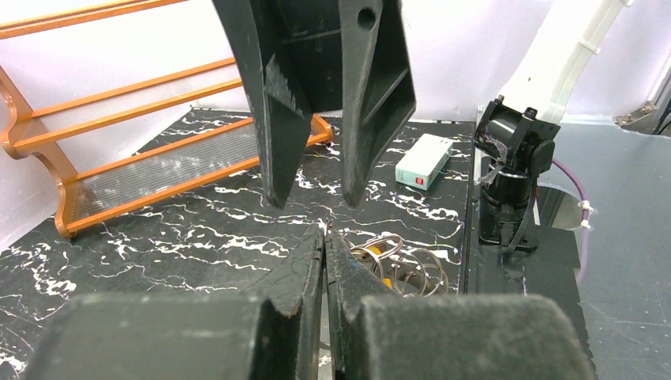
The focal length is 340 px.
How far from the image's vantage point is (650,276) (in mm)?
387

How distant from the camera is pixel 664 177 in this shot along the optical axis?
1.663 ft

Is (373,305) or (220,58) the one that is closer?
(373,305)

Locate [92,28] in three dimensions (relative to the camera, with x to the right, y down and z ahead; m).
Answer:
(-0.469, -0.328, 0.670)

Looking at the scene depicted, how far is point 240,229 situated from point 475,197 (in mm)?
363

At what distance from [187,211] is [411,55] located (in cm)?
52.5

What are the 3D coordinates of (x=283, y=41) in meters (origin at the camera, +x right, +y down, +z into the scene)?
(-0.024, -0.081, 0.181)

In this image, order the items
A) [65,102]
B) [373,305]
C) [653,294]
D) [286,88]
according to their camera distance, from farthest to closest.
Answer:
[65,102]
[653,294]
[286,88]
[373,305]

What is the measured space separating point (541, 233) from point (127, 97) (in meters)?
0.714

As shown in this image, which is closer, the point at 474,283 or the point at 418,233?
the point at 474,283

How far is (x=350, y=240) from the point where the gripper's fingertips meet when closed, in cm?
34.2

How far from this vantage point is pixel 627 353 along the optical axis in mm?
327

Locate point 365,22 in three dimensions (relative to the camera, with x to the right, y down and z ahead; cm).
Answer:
(1.5, -7.2, 14.4)

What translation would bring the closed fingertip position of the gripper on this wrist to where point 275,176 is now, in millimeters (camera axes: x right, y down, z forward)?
(-23, -26, 16)

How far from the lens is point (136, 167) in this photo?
0.697 meters

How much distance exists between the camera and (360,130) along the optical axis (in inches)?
6.02

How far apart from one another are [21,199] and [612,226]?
0.925 m

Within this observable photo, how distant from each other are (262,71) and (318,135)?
1.708ft

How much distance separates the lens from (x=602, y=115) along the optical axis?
2.132 feet

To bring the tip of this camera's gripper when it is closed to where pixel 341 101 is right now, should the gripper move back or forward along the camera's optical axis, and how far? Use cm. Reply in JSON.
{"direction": "forward", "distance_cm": 5.6}

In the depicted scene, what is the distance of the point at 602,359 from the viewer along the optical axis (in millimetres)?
326

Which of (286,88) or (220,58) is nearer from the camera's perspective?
(286,88)

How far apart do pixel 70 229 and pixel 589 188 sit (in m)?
0.809

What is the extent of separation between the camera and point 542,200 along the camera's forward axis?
504mm

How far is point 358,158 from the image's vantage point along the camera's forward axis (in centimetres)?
15.0

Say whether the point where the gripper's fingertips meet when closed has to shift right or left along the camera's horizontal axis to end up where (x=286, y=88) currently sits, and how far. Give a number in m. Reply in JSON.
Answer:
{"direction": "left", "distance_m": 0.021}

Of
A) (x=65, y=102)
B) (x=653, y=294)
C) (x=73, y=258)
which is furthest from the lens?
(x=65, y=102)
